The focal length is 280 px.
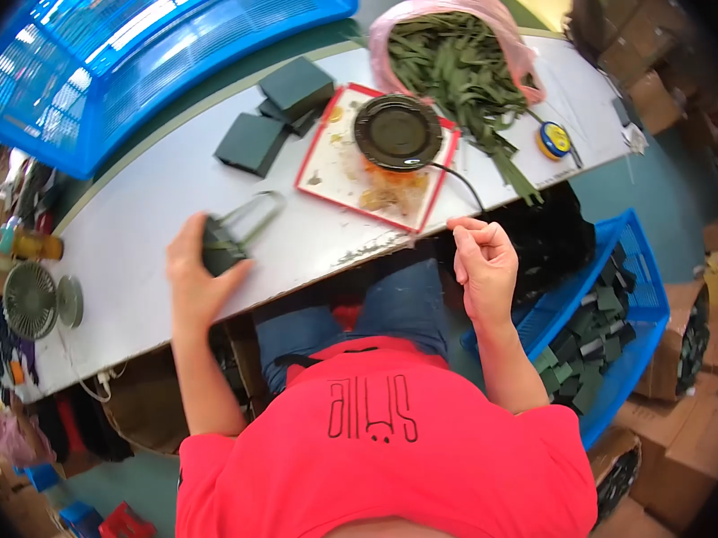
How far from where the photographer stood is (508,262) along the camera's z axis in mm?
265

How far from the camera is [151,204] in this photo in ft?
1.255

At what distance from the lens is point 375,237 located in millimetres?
389

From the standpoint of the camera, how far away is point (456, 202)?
0.419 m

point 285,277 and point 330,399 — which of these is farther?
point 285,277

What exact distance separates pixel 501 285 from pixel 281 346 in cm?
40.0

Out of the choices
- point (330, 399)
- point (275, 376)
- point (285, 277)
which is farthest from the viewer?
point (275, 376)

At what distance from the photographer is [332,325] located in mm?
557

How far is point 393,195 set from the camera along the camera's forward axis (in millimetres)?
354

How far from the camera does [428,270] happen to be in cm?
55.5

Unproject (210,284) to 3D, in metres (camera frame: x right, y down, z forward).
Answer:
(-0.180, 0.019, 0.300)

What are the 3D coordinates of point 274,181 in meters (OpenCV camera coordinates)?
(-0.128, -0.134, 0.393)

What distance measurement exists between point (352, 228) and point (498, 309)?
0.224 m

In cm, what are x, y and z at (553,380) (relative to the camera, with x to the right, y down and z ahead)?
(64.7, 36.8, 68.9)

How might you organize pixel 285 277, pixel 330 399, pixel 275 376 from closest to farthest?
pixel 330 399 → pixel 285 277 → pixel 275 376

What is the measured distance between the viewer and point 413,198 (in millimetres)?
354

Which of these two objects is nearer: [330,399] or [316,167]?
[330,399]

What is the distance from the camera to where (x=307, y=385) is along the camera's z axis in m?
0.281

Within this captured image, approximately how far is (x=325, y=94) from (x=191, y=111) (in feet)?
0.834

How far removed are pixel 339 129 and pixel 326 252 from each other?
0.637ft

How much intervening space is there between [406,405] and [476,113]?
1.418ft

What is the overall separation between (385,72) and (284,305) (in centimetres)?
49.3
